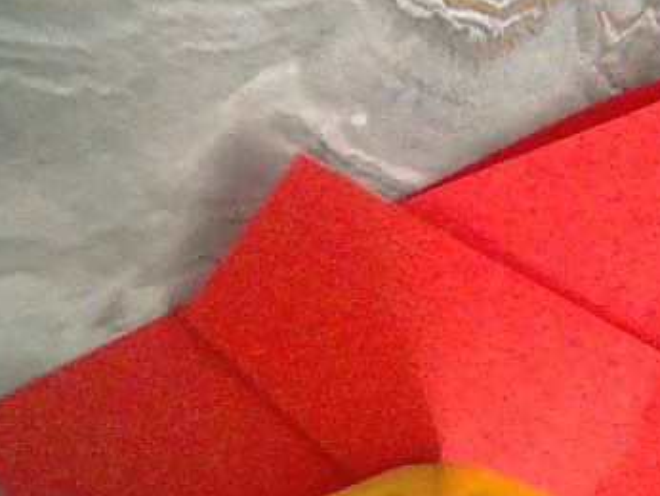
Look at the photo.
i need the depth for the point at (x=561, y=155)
About 3.3 in.

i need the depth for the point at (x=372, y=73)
About 2.8 in.

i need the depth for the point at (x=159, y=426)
About 2.8 in.

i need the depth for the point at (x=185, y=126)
About 2.5 in.

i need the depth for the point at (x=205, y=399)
About 2.8 in.

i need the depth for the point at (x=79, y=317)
About 2.6 in.

